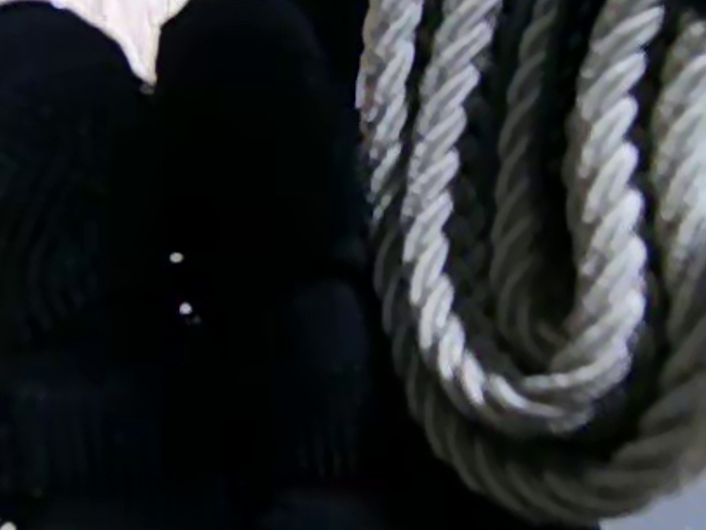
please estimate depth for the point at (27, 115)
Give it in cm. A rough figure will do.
8 centimetres
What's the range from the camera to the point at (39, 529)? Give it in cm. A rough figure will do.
8 centimetres
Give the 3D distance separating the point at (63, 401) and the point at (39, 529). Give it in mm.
11 millimetres
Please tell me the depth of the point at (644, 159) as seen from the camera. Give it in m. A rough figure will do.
0.08 metres
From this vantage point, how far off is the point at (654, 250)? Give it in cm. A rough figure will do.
8 centimetres
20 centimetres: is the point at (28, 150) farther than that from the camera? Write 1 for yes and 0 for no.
0
